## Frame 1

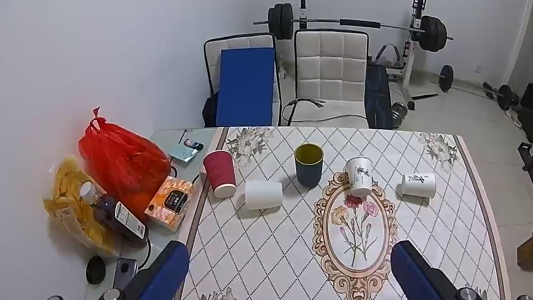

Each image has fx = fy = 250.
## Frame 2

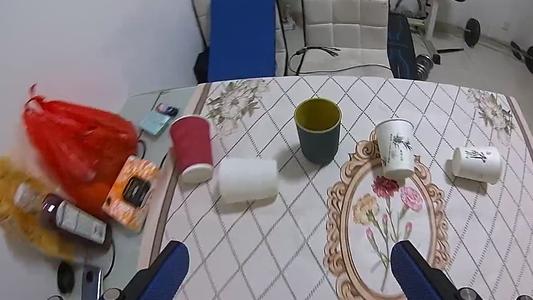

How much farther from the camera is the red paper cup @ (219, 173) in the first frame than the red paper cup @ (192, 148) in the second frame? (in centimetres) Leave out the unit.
20.9
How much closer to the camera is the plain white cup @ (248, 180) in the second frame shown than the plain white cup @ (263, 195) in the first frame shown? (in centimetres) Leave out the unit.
20.9
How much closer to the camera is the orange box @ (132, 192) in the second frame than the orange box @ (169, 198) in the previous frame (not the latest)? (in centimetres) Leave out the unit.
19.6
